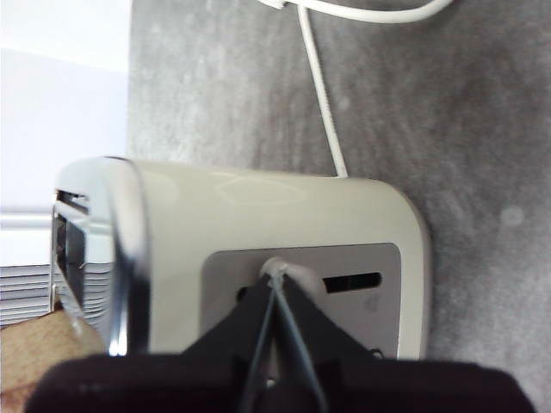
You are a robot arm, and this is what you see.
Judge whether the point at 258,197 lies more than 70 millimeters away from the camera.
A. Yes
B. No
A.
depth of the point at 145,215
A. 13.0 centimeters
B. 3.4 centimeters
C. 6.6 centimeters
A.
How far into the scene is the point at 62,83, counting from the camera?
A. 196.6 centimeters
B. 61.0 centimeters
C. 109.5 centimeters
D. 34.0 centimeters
C.
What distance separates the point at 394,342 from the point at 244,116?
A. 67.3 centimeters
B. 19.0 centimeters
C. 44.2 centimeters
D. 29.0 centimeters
D.
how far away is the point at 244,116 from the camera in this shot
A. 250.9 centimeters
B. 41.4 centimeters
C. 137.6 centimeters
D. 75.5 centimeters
B.
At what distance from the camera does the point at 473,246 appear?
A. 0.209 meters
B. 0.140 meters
A.
